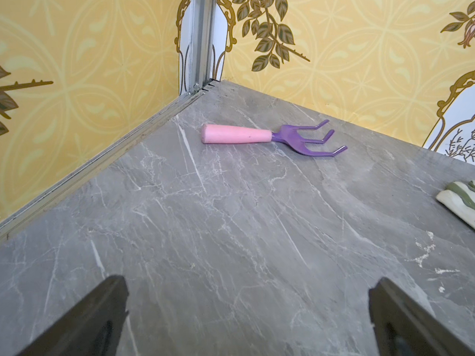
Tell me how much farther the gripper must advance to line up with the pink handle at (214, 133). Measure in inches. 10.1
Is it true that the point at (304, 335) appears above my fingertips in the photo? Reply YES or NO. NO
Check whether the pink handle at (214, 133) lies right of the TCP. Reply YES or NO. NO
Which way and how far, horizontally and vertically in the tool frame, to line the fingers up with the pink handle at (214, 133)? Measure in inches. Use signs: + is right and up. [-1.5, -2.1]
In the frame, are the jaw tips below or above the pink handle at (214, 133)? below
